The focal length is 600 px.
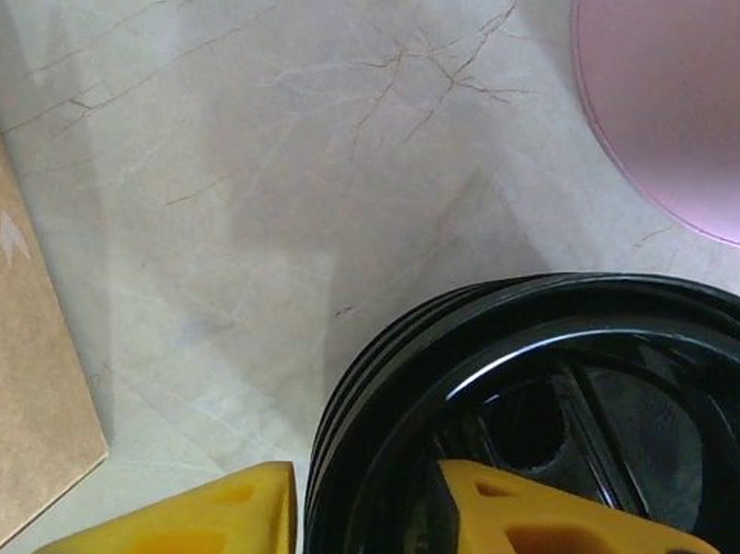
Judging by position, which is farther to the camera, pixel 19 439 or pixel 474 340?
pixel 19 439

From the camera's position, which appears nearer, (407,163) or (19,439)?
(19,439)

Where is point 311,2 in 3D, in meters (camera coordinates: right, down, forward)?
(-0.013, -0.063, 0.135)

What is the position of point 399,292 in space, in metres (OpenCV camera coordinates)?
(0.007, 0.004, 0.143)

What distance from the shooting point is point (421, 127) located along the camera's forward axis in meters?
0.138

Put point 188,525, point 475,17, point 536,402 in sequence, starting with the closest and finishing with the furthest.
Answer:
1. point 188,525
2. point 536,402
3. point 475,17

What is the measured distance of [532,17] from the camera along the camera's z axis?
135mm

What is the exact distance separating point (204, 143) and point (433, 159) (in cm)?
5.4

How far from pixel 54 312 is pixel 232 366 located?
4.3 cm

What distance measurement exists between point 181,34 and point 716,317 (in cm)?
12.2

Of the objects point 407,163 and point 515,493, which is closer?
point 515,493

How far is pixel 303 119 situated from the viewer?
13.8cm

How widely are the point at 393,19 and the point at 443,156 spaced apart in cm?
3.3

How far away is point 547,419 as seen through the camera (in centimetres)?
10.3

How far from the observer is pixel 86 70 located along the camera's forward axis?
0.137 m

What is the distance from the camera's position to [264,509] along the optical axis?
7.4 cm

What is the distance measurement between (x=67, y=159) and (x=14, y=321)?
42 mm

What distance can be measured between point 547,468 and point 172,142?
0.349 feet

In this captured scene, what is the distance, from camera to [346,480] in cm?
8.6

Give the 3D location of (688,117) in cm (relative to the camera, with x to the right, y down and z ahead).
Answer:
(5.6, -2.8, 10.5)

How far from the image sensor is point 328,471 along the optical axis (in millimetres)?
86

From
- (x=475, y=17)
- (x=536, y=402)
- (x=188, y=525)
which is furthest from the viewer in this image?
(x=475, y=17)

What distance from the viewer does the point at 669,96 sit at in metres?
0.108
